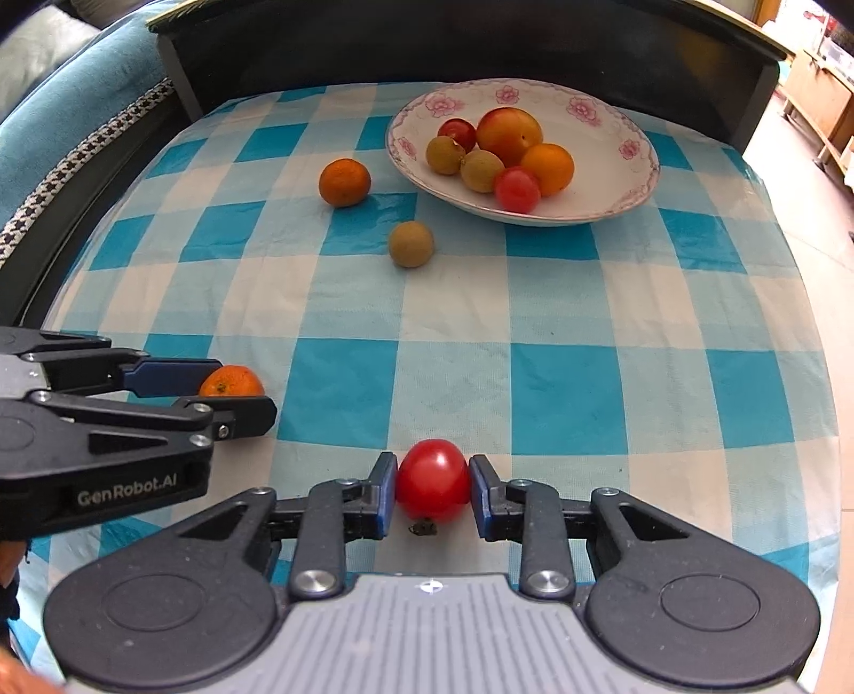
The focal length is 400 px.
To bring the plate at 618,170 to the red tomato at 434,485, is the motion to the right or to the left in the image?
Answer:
Left.
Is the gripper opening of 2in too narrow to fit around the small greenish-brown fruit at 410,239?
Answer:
No.
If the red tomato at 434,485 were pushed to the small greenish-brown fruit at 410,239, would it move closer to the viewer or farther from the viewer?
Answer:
Farther.
